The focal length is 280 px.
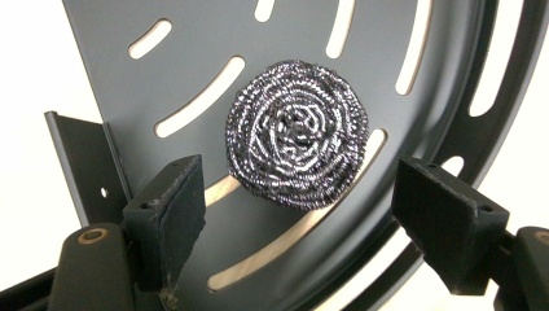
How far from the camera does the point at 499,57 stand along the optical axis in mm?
146

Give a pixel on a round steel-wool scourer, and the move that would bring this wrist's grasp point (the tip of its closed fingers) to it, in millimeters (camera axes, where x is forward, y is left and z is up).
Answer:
[295, 134], offset (-13, 2, 15)

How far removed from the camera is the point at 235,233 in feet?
0.464

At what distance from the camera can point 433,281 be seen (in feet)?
0.479

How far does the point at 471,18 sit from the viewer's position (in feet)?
0.479

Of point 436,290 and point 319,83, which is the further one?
point 436,290

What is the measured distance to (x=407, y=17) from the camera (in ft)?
0.476

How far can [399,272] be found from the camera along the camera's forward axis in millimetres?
109

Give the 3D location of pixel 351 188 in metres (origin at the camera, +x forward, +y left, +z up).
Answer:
(0.144, -0.039, -0.017)

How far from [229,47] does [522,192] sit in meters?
0.171

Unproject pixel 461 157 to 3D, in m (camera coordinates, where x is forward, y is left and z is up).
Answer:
(0.123, -0.082, -0.001)

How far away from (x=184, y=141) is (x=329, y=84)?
7.7 centimetres

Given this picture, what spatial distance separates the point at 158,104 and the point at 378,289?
13.0 centimetres

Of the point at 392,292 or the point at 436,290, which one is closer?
the point at 392,292

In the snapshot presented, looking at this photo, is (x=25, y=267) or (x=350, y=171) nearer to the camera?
(x=350, y=171)

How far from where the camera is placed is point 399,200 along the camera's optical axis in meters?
0.097

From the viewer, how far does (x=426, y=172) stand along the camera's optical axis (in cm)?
8.4

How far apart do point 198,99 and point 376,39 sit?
96 mm
